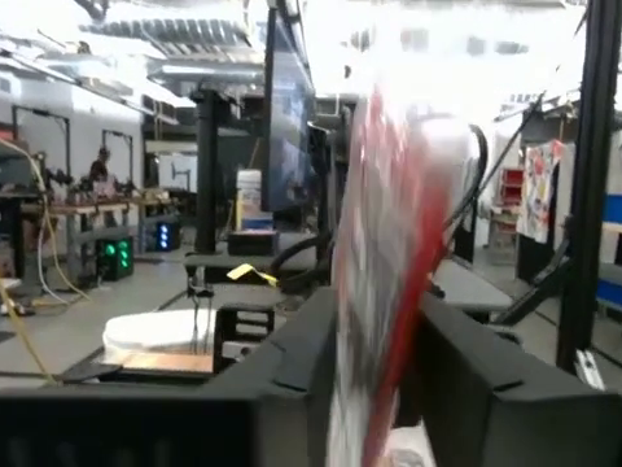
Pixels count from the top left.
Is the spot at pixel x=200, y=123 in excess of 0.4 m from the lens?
yes
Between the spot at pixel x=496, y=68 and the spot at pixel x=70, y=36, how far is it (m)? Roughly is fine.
4.7
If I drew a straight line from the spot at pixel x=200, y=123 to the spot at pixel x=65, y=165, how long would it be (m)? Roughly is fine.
4.9
